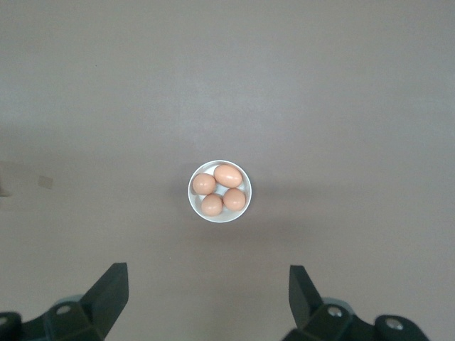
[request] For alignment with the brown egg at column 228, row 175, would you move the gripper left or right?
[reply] Right
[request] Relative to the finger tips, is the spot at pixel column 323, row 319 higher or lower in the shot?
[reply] Lower
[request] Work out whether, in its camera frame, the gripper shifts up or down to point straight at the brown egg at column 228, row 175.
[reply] Up
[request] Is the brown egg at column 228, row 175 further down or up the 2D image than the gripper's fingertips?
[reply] Up
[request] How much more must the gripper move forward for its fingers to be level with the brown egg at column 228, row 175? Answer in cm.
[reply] 35.6 centimetres
